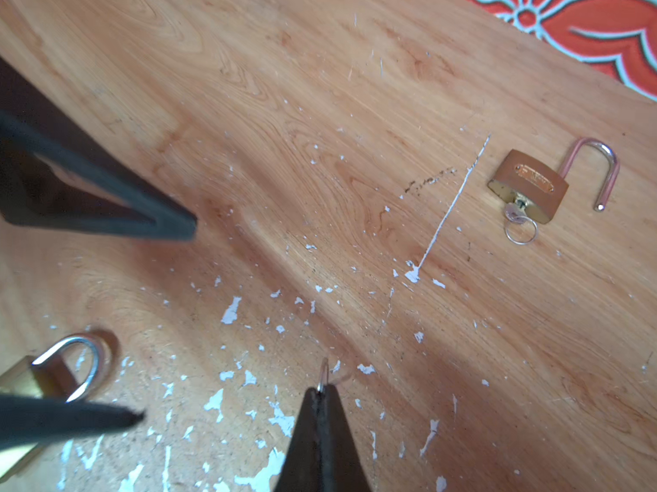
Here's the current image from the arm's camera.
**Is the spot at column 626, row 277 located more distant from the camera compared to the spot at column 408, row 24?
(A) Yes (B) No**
(B) No

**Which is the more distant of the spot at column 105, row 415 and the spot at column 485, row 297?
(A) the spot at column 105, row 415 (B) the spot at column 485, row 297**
(B) the spot at column 485, row 297

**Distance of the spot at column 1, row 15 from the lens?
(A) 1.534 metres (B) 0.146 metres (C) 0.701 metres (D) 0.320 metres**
(D) 0.320 metres

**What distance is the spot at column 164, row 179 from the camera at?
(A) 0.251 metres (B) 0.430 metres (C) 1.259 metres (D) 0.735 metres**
(A) 0.251 metres

